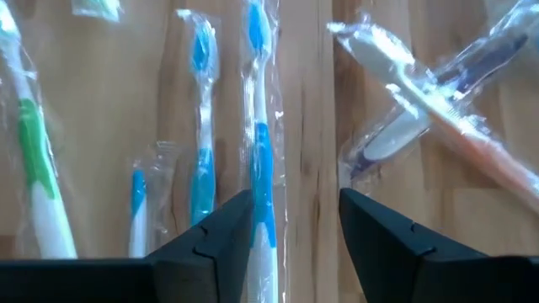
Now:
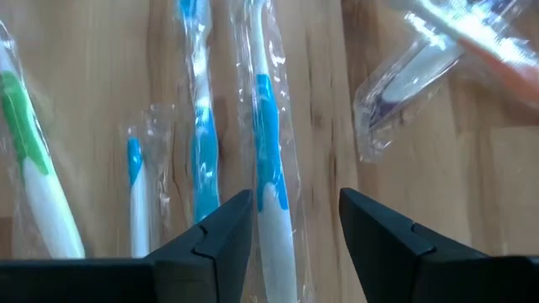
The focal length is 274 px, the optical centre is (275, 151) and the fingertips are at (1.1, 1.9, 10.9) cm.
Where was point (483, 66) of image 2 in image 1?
[448, 136]
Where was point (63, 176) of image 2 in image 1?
[68, 200]
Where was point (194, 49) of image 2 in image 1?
[202, 100]
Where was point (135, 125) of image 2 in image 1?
[140, 159]
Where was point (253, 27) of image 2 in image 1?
[257, 81]
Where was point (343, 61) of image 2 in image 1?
[332, 118]
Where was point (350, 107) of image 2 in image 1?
[335, 159]
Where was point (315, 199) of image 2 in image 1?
[299, 238]
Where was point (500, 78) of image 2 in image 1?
[461, 148]
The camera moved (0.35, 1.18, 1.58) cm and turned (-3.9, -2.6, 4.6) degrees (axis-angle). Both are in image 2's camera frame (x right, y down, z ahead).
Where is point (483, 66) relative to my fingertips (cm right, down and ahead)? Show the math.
Same point in image 1: (448, 136)
Lens distortion: small
With the camera's turn undone = (448, 136) rotated by (3.9, 2.6, -4.6) degrees = (465, 102)
Parallax in y = 102 - 66 = 36 px
Pixels from centre = 102 - 151 = -49 px
Depth = (focal length * move down - pixels from centre * move ahead) / parallax = (274 * 1.18 - (-49) * 1.58) / 36 = (323.32 - (-77.42)) / 36 = 400.74 / 36 = 11.1 cm
Right of the camera ≈ 8.6 cm
Down from the camera ≈ -3.5 cm
Offset = (right, down, depth) - fingertips = (8.6, -3.5, 11.1) - (1.1, 1.9, 10.9) = (7.5, -5.4, 0.2) cm
Between the fingers? no
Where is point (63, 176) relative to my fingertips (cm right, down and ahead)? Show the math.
Same point in image 1: (68, 200)
Lens distortion: small
With the camera's turn undone = (68, 200) rotated by (3.9, 2.6, -4.6) degrees = (93, 195)
Parallax in x = 93 - 63 = 30 px
Pixels from centre = 93 - 275 = -182 px
Depth = (focal length * move right - pixels from centre * move ahead) / parallax = (274 * 0.35 - (-182) * 1.58) / 30 = (95.9 - (-287.56)) / 30 = 383.46 / 30 = 12.8 cm
Right of the camera = (x - centre x) * depth / focal length = (63 - 275) * 12.8 / 274 = -9.9 cm
Down from the camera = (y - centre y) * depth / focal length = (176 - 151) * 12.8 / 274 = 1.2 cm
Offset = (right, down, depth) - fingertips = (-9.9, 1.2, 12.8) - (1.1, 1.9, 10.9) = (-11.0, -0.7, 1.9) cm
Between the fingers? no
